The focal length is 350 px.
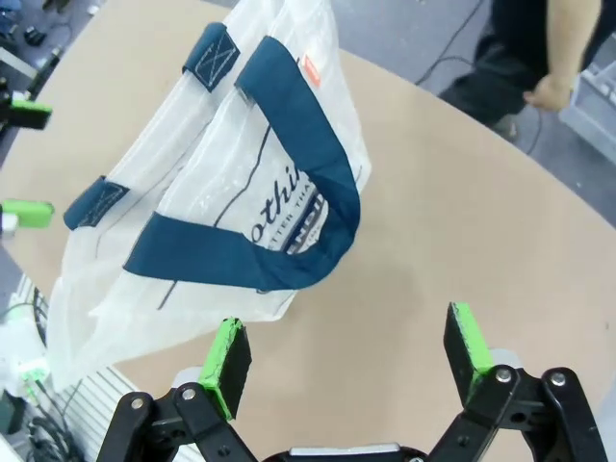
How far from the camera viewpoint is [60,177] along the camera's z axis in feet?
1.89

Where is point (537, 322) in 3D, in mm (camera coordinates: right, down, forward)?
(321, 113, 397)

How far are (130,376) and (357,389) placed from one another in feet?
1.16

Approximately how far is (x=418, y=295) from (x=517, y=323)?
5.84 inches

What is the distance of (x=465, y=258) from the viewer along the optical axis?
1.410ft

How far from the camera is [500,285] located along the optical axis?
415 millimetres

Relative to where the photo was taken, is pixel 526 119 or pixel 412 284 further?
pixel 526 119

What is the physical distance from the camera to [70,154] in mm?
579

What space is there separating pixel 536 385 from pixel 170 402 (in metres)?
0.12

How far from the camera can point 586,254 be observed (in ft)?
1.30

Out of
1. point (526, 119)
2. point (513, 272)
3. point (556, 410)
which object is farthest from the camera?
point (526, 119)

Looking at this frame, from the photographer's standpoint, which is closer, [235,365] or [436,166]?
[235,365]

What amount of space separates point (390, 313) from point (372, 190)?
16.6cm

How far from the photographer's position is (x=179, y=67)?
0.56 m

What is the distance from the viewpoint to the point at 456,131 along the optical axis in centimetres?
45.8

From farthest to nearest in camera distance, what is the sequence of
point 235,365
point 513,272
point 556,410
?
point 513,272, point 235,365, point 556,410

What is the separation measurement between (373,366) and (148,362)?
1.095 feet

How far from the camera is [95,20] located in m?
0.65

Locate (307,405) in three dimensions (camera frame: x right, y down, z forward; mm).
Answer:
(6, 221, 434)

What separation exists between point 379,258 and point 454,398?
217 millimetres

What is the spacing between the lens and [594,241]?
39.4cm

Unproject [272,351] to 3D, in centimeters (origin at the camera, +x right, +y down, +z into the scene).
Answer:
(-4.1, 15.0, 45.4)

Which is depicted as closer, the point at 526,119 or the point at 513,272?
the point at 513,272
